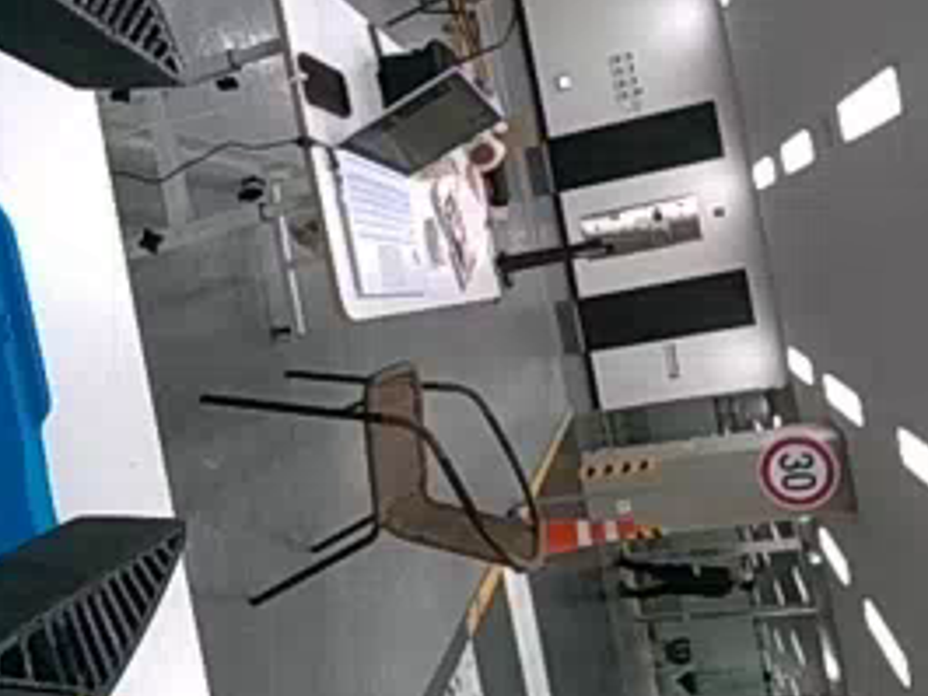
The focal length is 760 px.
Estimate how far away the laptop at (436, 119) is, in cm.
132.7
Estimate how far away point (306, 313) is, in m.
2.608
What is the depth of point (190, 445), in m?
1.855
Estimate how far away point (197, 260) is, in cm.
204.0
